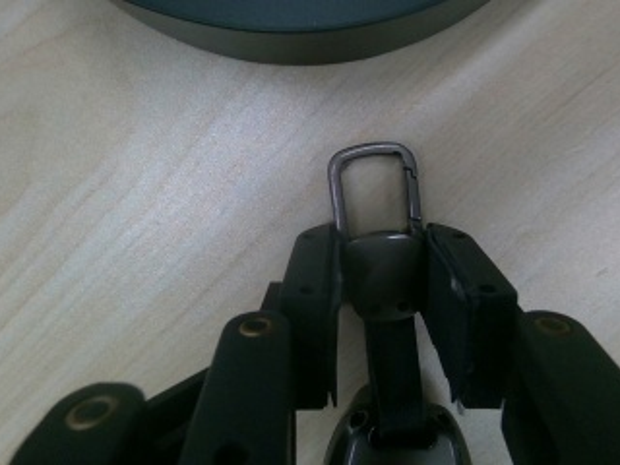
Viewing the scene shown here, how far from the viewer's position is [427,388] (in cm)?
10.1

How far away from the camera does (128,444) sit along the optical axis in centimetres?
5.5

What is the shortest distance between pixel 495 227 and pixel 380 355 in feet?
0.15

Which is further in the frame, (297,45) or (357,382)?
(357,382)

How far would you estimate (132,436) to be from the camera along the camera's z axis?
0.184 feet

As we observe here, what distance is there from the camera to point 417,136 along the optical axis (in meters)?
0.10

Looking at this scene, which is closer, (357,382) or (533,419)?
(533,419)

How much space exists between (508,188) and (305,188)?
5.1 centimetres

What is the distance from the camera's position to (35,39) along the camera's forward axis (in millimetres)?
104

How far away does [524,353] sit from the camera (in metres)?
0.06

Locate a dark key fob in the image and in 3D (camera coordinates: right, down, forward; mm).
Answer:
(386, 281), at (16, 10, 87)

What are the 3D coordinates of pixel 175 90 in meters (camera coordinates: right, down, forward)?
(-0.032, -0.034, 0.104)

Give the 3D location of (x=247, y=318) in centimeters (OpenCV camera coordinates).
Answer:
(-1.0, 1.4, 7.1)

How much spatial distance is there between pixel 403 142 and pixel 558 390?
6.6 cm

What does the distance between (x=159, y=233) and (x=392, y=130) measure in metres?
0.06

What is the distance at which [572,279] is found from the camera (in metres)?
0.11

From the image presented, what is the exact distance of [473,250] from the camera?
3.11 inches

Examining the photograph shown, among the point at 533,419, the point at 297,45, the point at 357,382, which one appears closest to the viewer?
the point at 533,419
